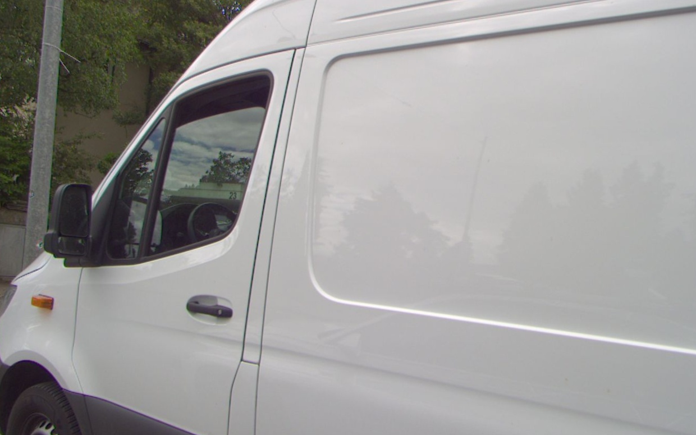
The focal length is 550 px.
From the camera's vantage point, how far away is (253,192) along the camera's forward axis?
1996 mm

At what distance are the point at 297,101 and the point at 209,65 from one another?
21.7 inches

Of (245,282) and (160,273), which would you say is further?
(160,273)

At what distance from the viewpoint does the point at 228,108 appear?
2.57 meters

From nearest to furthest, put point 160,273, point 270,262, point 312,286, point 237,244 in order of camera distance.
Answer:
point 312,286 → point 270,262 → point 237,244 → point 160,273

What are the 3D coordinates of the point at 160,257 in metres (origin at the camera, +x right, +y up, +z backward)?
(-0.76, -0.16, -2.29)

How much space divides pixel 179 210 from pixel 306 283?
2.70ft

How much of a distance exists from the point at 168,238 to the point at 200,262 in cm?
19

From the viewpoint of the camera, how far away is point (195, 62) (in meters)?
2.36

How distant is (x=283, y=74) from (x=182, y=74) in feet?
1.75

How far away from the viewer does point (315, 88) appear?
190cm

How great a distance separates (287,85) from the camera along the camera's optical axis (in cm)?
203

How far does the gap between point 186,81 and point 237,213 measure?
0.61m

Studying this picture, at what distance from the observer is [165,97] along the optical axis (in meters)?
2.41

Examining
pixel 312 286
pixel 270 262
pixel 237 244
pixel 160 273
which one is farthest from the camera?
pixel 160 273

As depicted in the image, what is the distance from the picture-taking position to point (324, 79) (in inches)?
77.3

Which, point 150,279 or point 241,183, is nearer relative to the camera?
point 241,183

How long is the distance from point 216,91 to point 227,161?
356mm

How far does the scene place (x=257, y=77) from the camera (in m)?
2.14

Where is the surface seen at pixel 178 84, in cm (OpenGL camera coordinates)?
(-69, 52, -239)

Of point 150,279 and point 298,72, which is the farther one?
point 150,279

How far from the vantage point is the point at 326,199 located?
68.2 inches

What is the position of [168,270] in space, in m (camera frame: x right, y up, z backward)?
(-0.71, -0.20, -2.22)
